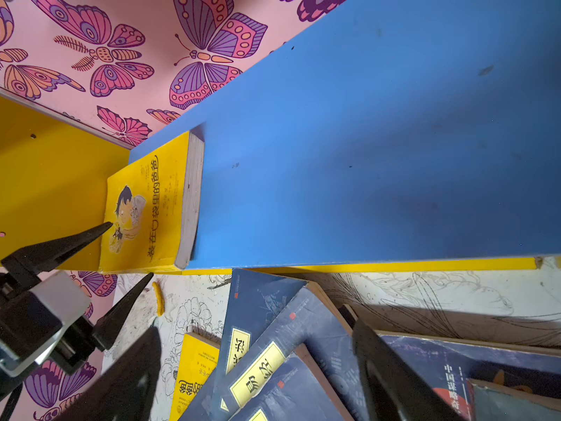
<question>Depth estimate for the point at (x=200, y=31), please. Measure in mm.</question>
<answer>412 mm</answer>
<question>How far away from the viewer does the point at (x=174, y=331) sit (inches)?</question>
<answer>17.7 in</answer>
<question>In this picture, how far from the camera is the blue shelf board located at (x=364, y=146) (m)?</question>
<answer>0.167 m</answer>
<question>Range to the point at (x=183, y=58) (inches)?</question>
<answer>18.1 in</answer>
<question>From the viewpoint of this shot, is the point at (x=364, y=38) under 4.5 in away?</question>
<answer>No</answer>
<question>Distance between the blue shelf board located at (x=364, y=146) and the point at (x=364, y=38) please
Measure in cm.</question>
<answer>8.4 cm</answer>
